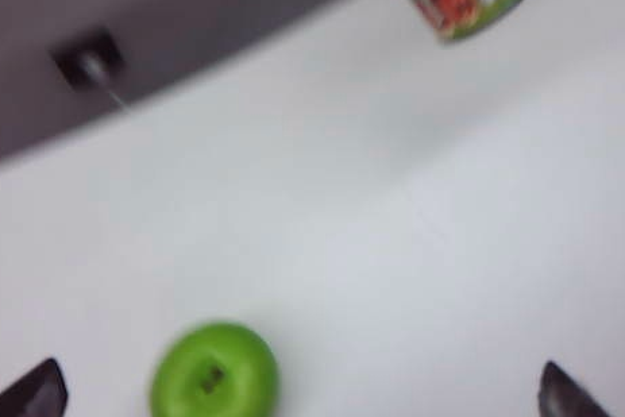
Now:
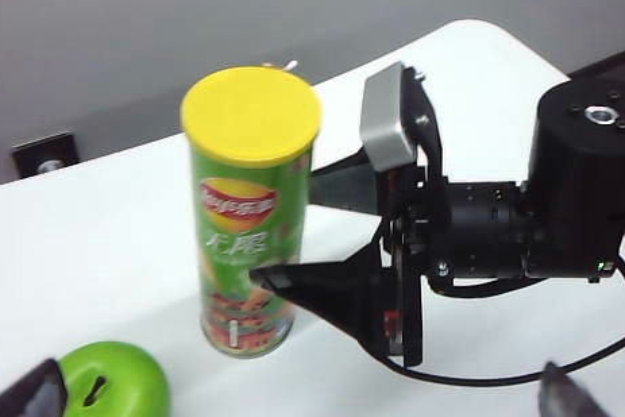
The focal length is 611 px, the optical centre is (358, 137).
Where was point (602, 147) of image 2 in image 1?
moved
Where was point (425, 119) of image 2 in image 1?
moved
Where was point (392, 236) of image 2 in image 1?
moved
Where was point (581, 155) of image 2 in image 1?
moved
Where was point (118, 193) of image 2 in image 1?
[183, 141]
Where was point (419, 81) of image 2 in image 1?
moved
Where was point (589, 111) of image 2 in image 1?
moved
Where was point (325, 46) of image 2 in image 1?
out of view
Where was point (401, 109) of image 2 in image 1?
moved
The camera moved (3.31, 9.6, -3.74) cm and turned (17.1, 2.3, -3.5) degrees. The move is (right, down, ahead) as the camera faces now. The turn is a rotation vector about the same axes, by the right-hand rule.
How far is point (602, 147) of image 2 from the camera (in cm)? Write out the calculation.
Same point in image 1: it moved, so can't triangulate
Estimated depth ≈ 28.1 cm
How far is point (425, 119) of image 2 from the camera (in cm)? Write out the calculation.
Same point in image 1: it moved, so can't triangulate
Estimated depth ≈ 31.2 cm
